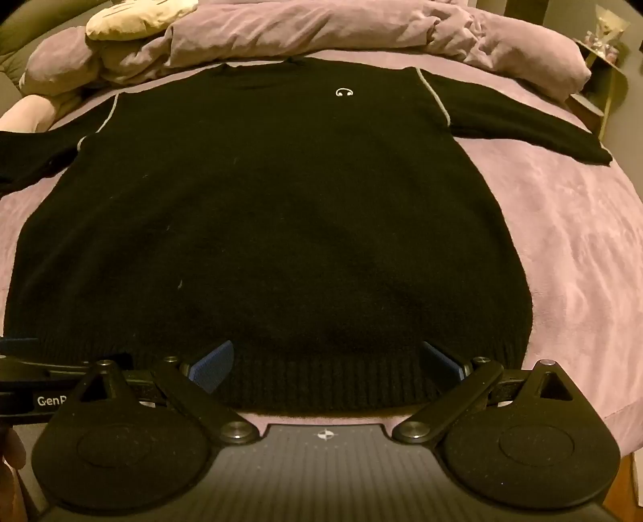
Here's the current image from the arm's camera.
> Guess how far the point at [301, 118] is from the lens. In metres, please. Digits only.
0.361
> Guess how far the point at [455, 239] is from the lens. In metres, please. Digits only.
0.264
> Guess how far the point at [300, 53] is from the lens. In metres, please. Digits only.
0.554
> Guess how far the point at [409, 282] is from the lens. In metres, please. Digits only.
0.242
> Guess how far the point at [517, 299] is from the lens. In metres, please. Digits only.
0.233
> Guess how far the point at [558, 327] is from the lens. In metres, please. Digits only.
0.222
